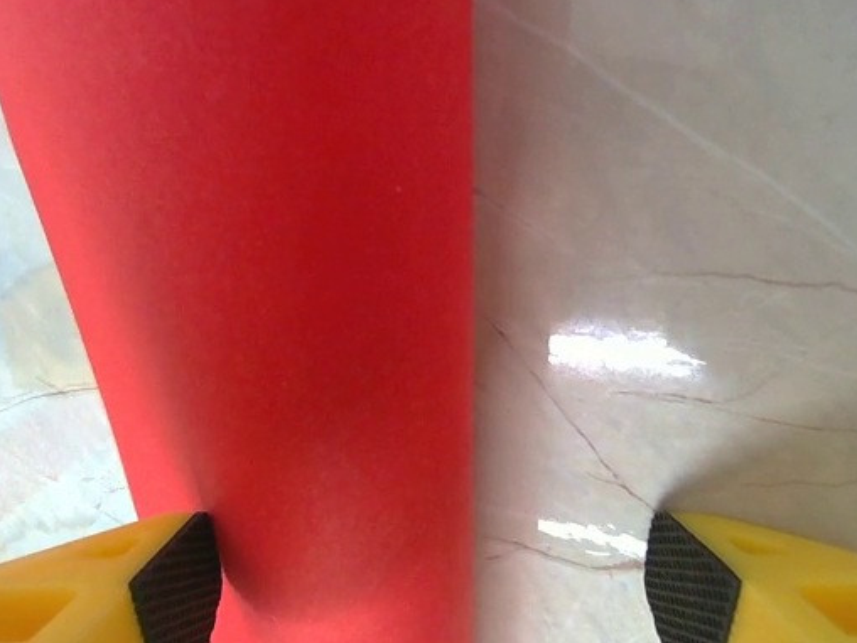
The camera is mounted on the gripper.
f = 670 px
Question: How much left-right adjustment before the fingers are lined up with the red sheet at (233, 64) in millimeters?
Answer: Left: 21 millimeters.

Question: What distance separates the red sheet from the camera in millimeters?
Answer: 67 millimeters.

